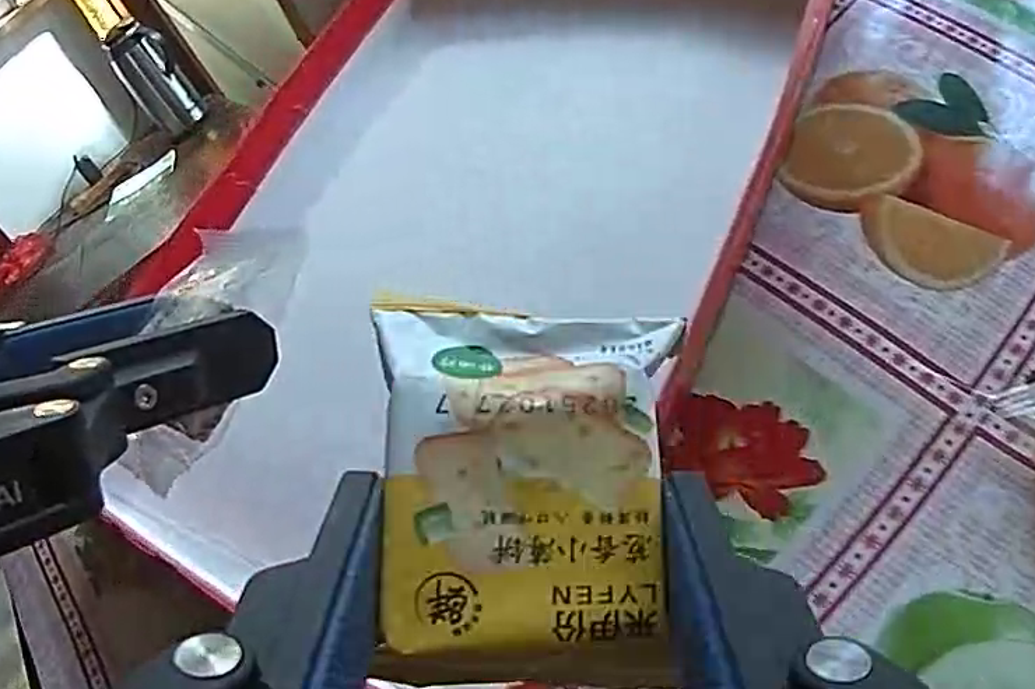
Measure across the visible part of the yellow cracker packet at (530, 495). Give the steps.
Real size ≈ 3.8 cm
Edges: (385, 492), (660, 499)
Size in pixels = √((660 − 385)² + (499 − 492)²) = 275 px
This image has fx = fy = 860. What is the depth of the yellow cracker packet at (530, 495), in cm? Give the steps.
Distance = focal length × real size / size in pixels = 860 × 3.8 / 275 = 11.9 cm
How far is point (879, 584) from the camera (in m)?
0.182
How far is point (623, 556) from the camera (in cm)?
11.1
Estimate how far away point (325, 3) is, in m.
2.158
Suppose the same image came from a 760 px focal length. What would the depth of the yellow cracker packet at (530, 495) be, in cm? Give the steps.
Distance = focal length × real size / size in pixels = 760 × 3.8 / 275 = 10.5 cm
